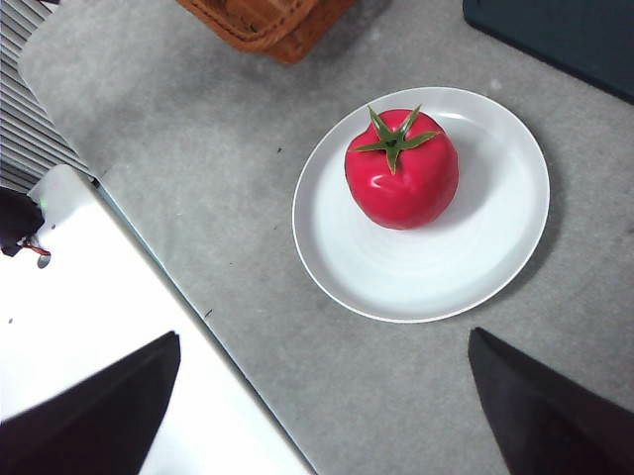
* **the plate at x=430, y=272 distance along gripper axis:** 18 centimeters
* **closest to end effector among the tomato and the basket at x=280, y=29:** The tomato
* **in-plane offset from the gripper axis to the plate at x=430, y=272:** Right 7 centimeters, down 7 centimeters
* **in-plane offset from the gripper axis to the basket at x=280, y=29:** Left 4 centimeters, up 10 centimeters
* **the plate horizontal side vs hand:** Right
